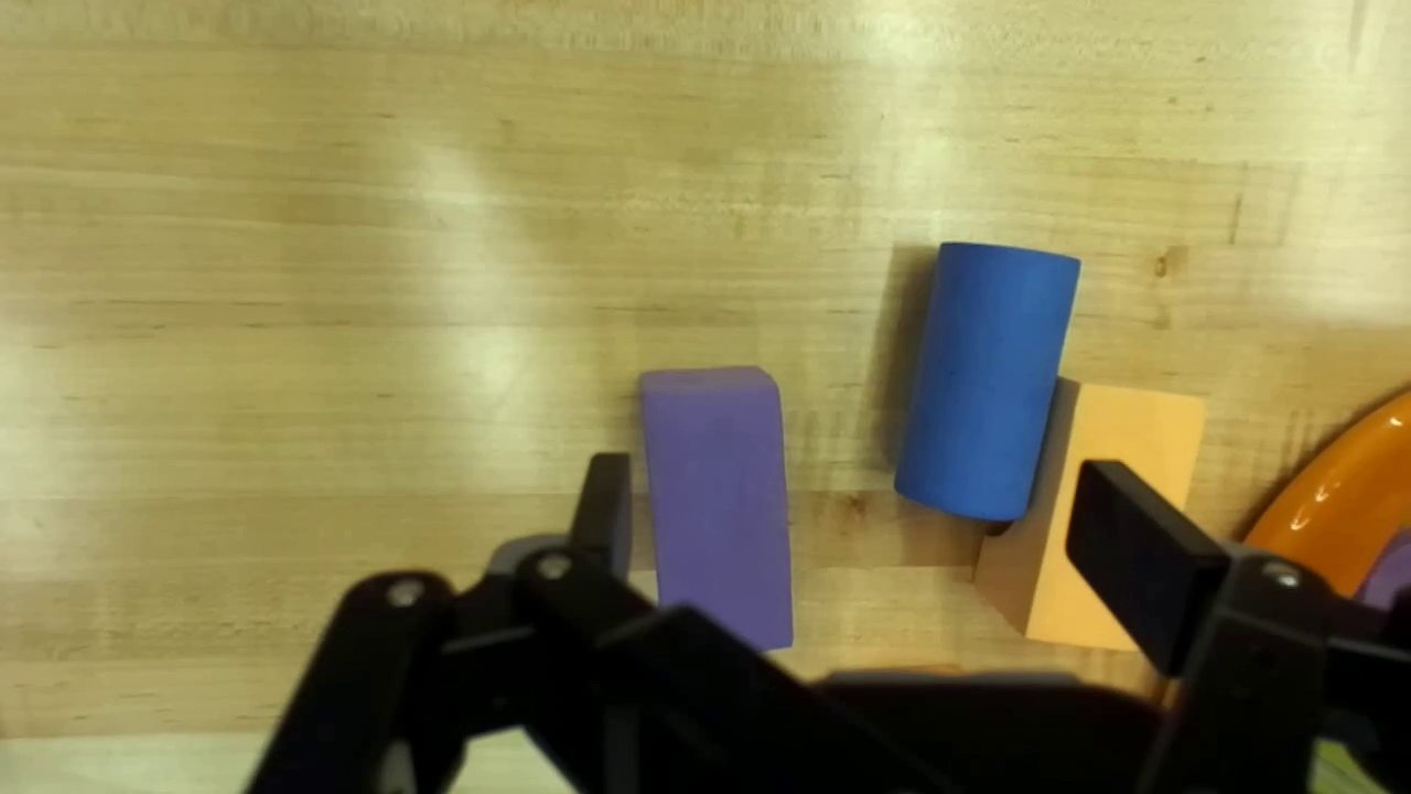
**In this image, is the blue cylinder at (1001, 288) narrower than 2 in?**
Yes.

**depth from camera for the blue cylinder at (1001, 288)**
Maybe 21.6 cm.

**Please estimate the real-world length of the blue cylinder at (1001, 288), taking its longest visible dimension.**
It comes to about 7.3 cm.

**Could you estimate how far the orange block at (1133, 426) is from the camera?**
22.3 cm, roughly.

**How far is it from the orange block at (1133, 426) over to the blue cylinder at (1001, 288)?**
It's about 5.4 cm.

